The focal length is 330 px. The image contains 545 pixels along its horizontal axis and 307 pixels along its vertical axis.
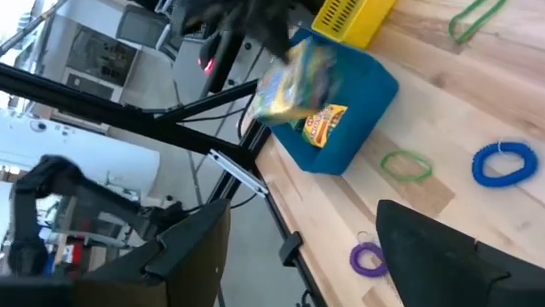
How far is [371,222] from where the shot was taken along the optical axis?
43.2 cm

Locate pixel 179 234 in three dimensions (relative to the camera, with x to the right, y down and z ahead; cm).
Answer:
(-2.2, 1.9, 7.7)

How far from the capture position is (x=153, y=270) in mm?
61

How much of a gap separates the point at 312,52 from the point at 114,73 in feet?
16.42

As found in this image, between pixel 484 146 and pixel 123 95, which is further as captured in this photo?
pixel 123 95

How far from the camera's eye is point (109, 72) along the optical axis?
15.091ft

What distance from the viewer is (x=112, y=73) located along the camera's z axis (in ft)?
15.17

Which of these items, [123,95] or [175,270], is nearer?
[175,270]

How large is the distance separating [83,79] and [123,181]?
180.1 cm

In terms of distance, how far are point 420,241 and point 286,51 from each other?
30.0 cm

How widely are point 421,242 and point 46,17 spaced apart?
5.19 metres

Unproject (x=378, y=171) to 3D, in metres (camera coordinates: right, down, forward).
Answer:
(0.146, 0.025, 0.447)

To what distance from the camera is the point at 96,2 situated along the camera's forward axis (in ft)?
13.70

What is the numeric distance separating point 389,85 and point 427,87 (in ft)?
0.16

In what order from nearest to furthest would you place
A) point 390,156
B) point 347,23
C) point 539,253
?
point 539,253, point 390,156, point 347,23

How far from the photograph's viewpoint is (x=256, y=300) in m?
2.04

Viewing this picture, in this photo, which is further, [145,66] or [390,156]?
[145,66]

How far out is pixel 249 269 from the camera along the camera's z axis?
2204 mm

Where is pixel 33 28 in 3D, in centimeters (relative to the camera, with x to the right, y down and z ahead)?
(-298.4, -156.0, 403.0)

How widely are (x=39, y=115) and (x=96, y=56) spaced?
125.6cm

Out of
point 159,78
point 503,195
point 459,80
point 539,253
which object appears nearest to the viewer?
point 539,253

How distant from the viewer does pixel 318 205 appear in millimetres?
526

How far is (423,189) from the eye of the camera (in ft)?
1.26
